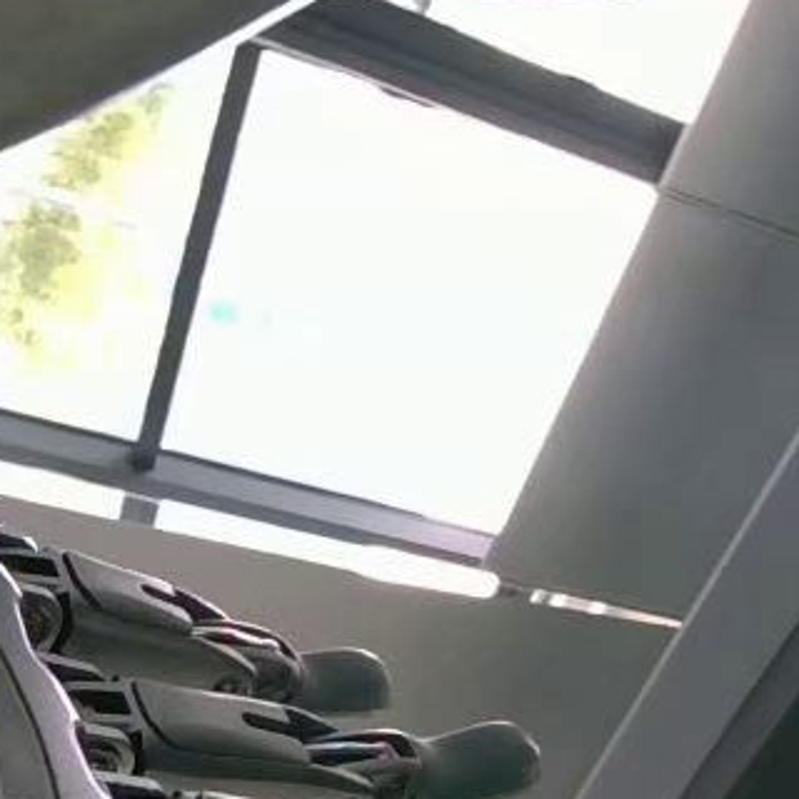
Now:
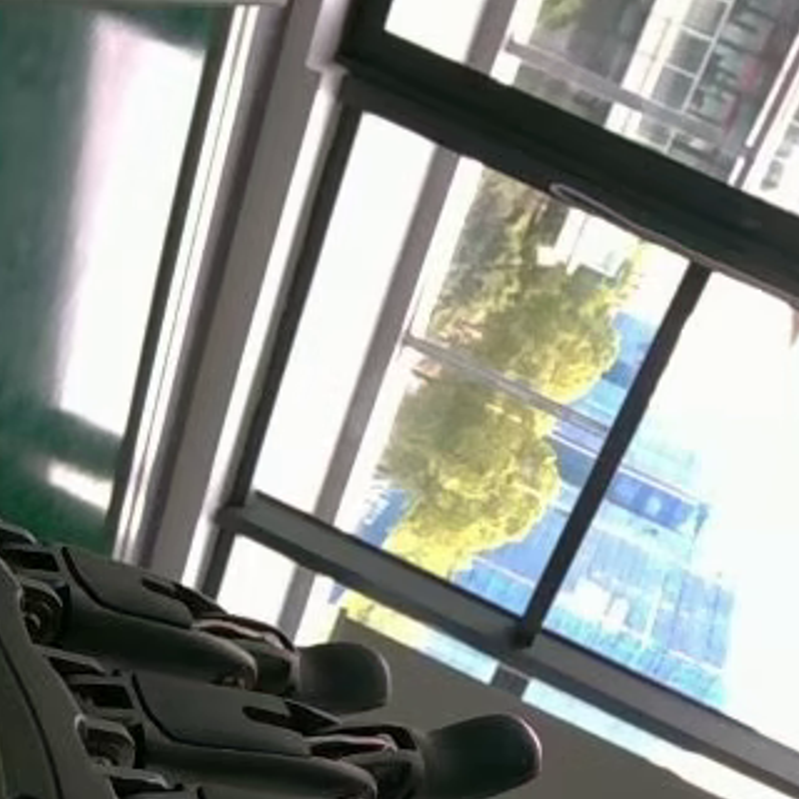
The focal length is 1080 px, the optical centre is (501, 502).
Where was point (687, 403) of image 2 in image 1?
[267, 195]
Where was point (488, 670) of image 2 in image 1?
[115, 502]
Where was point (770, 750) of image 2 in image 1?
[406, 521]
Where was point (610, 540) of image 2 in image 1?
[216, 349]
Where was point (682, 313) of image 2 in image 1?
[243, 100]
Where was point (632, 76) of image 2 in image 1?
out of view
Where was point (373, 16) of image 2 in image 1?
out of view
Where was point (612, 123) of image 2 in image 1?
out of view
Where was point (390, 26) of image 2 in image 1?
out of view
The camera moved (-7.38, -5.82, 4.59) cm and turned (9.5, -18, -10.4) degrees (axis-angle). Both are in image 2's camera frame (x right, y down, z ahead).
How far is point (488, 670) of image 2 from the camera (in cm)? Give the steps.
Same point in image 1: (115, 502)
Lens distortion: small
Corrected for the turn = (115, 502) rotated by (-9.5, 18, 10.4) degrees = (457, 641)
Disparity in x = 457 - 488 = -31 px
Pixels from centre = 457 - 501 = -44 px
Depth = (focal length * move right - pixels from centre * move ahead) / disparity = (1080 * (-7.38) - (-44) * 4.59) / (-31) = (-7970.4 - (-201.96)) / (-31) = -7768.44 / (-31) = 250.6 cm
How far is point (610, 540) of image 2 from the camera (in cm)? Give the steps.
Same point in image 1: (216, 349)
Lens distortion: small
Corrected for the turn = (216, 349) rotated by (-9.5, 18, 10.4) degrees = (577, 515)
Disparity in x = 577 - 610 = -33 px
Pixels from centre = 577 - 501 = 76 px
Depth = (focal length * move right - pixels from centre * move ahead) / disparity = (1080 * (-7.38) - 76 * 4.59) / (-33) = (-7970.4 - 348.84) / (-33) = -8319.24 / (-33) = 252.1 cm
